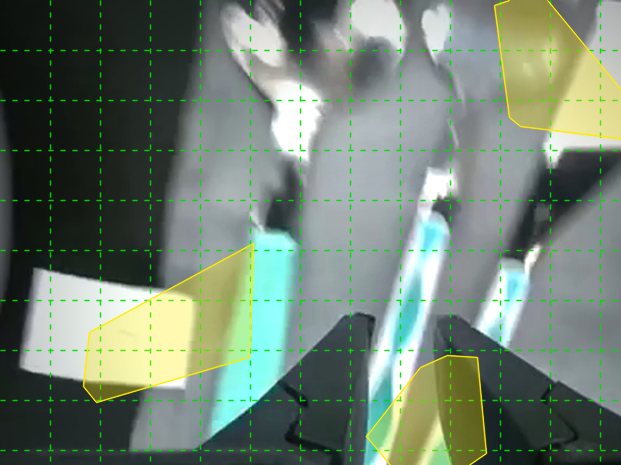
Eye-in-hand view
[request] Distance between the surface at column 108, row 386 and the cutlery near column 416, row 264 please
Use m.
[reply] Roughly 0.095 m.
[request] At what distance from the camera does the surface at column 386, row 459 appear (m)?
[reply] Maybe 0.134 m.
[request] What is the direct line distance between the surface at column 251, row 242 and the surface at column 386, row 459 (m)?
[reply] Close to 0.065 m.
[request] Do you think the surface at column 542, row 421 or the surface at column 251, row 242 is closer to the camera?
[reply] The surface at column 542, row 421 is nearer the lens.
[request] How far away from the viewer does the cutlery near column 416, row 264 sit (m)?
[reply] It's roughly 0.127 m from the lens.
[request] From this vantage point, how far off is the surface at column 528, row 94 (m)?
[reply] I'd estimate 0.116 m.
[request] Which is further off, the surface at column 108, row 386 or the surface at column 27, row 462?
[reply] The surface at column 108, row 386 is further.
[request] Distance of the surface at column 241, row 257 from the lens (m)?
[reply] The camera is 0.135 m from the surface at column 241, row 257.
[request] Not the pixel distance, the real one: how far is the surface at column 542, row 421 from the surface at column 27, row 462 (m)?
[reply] Roughly 0.053 m in a straight line.
